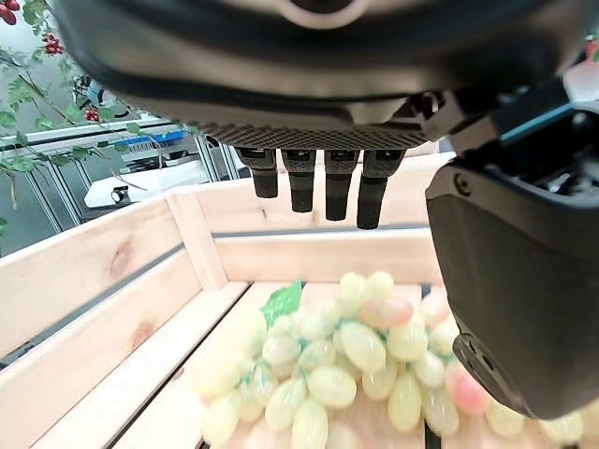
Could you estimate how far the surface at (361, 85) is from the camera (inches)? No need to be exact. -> 2 inches
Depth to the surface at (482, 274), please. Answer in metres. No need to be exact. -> 0.07 metres
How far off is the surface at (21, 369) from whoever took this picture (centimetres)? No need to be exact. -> 21 centimetres
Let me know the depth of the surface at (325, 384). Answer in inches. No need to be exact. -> 6 inches
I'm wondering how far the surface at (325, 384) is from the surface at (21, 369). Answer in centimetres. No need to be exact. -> 24 centimetres
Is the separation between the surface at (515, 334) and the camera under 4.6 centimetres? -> no
